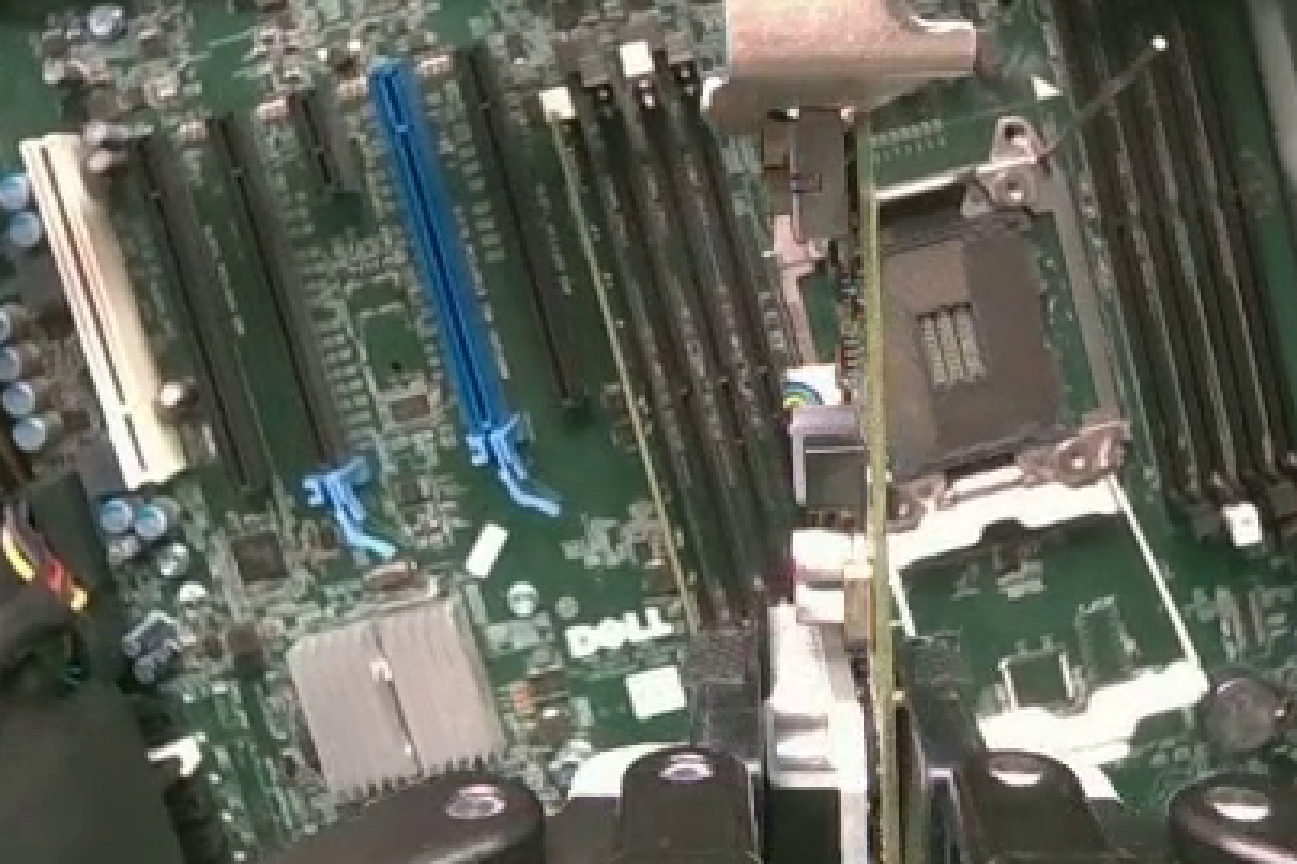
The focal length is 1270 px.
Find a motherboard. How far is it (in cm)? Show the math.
Position in the image: (438, 358)
Edge pixels: (15, 419), (1279, 189)
Apparent size = sqrt((1279 - 15)**2 + (419 - 189)**2) = 1285 px
Real size ~ 31.8 cm
Distance = focal length * real size / apparent size = 1270 * 31.8 / 1285 = 31.4 cm
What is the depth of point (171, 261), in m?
0.300
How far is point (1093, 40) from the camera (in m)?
0.311
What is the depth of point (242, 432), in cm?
30.5
